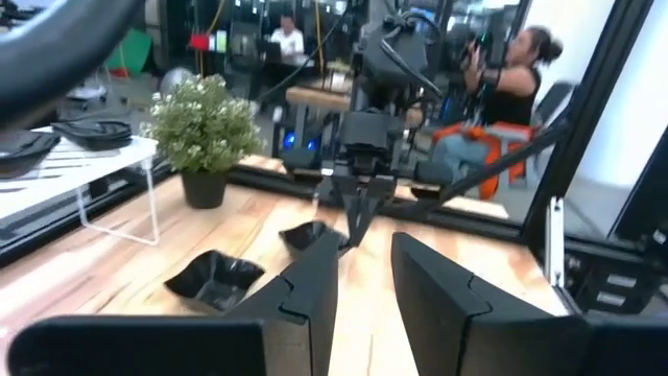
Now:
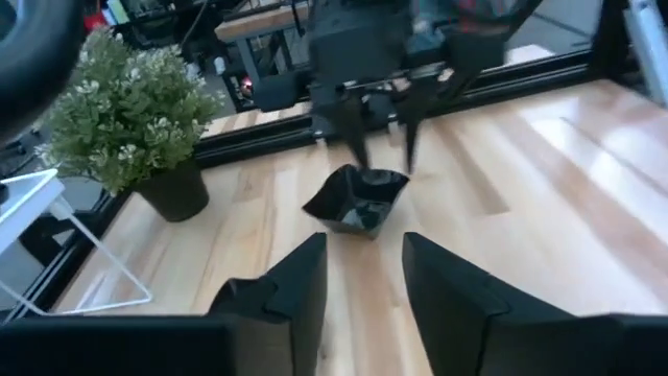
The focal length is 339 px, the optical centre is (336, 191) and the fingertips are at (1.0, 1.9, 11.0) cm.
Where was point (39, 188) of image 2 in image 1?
[144, 148]
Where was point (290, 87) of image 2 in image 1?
[310, 158]
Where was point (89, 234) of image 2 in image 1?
[150, 187]
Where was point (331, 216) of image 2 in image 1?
[297, 246]
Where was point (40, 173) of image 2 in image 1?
[148, 140]
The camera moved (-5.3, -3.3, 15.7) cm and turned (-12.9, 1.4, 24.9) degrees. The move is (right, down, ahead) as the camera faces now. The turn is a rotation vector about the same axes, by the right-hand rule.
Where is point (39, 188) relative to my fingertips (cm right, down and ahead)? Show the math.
Same point in image 1: (144, 148)
Lens distortion: small
Without the rotation = (144, 148) rotated by (12.9, -1.4, -24.9) degrees = (111, 161)
Parallax in x = 111 - 39 = 72 px
Pixels from centre = 111 - 336 = -225 px
Depth = (focal length · move right - pixels from centre · move ahead) / parallax = (339 · (-5.3) - (-225) · 15.7) / 72 = (-1796.7 - (-3532.5)) / 72 = 1735.8 / 72 = 24.1 cm
Right of the camera ≈ -21.4 cm
Down from the camera ≈ -0.2 cm
Offset = (right, down, depth) - fingertips = (-21.4, -0.2, 24.1) - (1.0, 1.9, 11.0) = (-22.4, -2.1, 13.1) cm
Would the fingertips close on that exact spot? no
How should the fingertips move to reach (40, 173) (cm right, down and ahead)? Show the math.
Same point in image 1: (148, 140)
Lens distortion: small
Without the rotation = (148, 140) rotated by (12.9, -1.4, -24.9) degrees = (110, 152)
Parallax in x = 110 - 40 = 70 px
Pixels from centre = 110 - 336 = -226 px
Depth = (focal length · move right - pixels from centre · move ahead) / parallax = (339 · (-5.3) - (-226) · 15.7) / 70 = (-1796.7 - (-3548.2)) / 70 = 1751.5 / 70 = 25.0 cm
Right of the camera ≈ -22.2 cm
Down from the camera ≈ -1.3 cm
Offset = (right, down, depth) - fingertips = (-22.2, -1.3, 25.0) - (1.0, 1.9, 11.0) = (-23.2, -3.2, 14.0) cm
Would the fingertips close on that exact spot? no
